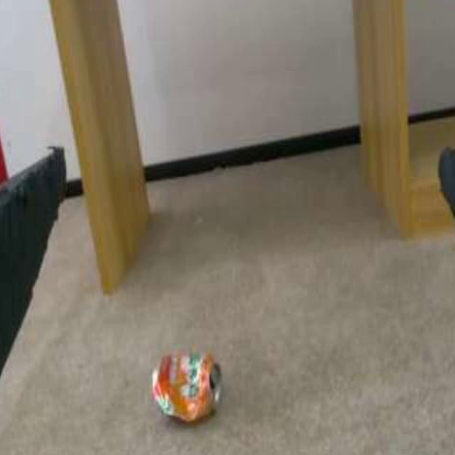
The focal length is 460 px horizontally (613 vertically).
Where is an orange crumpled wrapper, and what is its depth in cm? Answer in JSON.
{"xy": [187, 386], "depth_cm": 64.4}
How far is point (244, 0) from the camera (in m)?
1.452
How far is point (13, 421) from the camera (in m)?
0.718
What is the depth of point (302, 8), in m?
1.439
